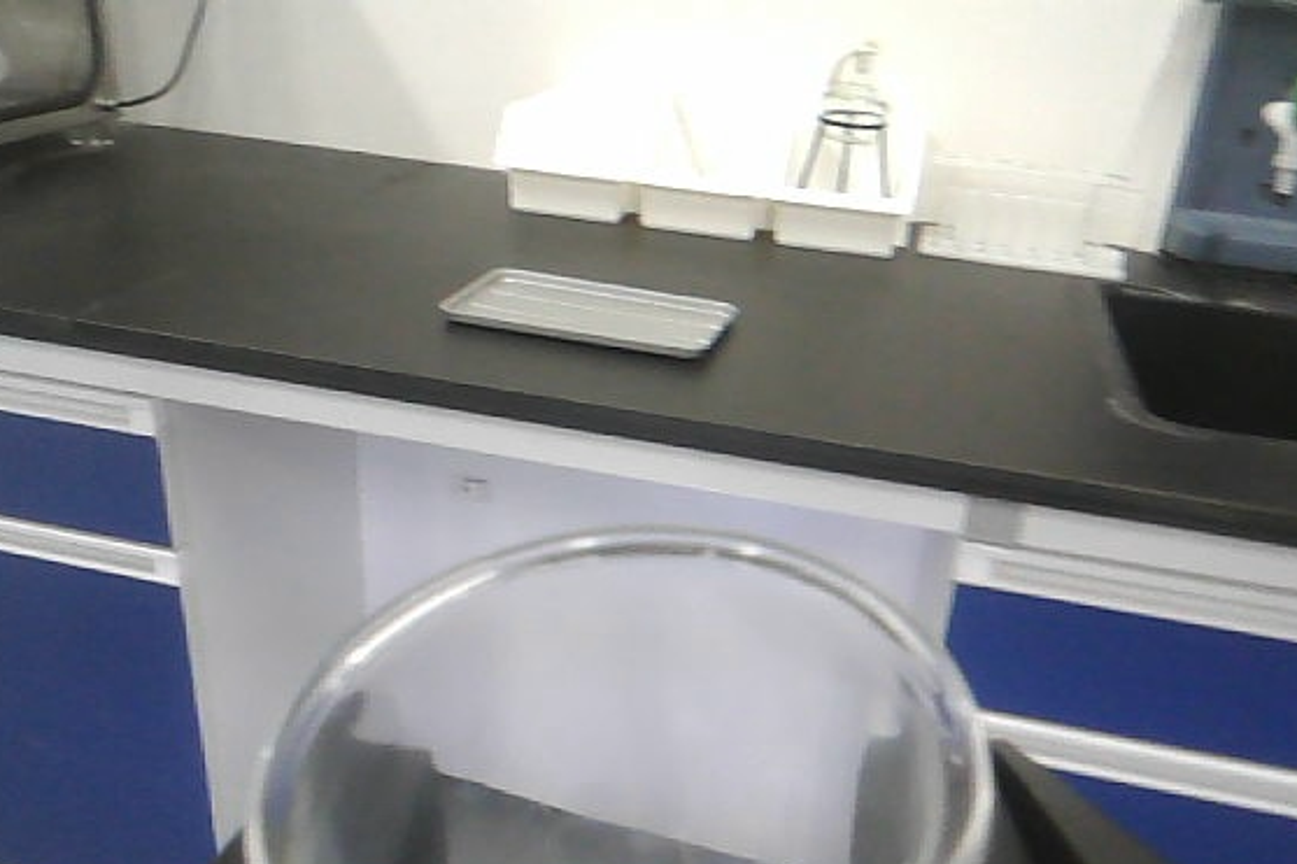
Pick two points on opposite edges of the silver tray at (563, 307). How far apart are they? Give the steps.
Real span ≈ 24.3 cm
Opposite edges: (459, 291), (719, 332)
Apparent span = √((719 - 459)² + (332 - 291)²) = 263 px
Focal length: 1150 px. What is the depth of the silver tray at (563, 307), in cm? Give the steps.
Distance = focal length · real span / apparent span = 1150 · 24.3 / 263 = 106.3 cm
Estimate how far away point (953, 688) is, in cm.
10.4
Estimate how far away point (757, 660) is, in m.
0.12
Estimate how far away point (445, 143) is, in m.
1.57
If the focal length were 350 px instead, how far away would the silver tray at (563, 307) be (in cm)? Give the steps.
Distance = focal length · real span / apparent span = 350 · 24.3 / 263 = 32.3 cm
